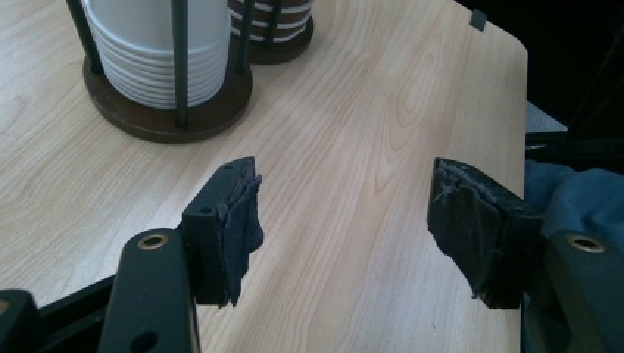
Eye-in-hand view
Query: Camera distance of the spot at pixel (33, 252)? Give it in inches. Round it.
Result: approximately 6 in
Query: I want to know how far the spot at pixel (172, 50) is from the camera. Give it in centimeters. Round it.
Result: approximately 15 cm
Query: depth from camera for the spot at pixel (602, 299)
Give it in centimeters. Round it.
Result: approximately 5 cm
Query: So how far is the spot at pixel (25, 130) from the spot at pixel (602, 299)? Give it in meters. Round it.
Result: approximately 0.25 m
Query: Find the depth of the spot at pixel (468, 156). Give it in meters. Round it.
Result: approximately 0.29 m
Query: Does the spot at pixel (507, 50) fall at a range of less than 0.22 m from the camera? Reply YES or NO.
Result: NO
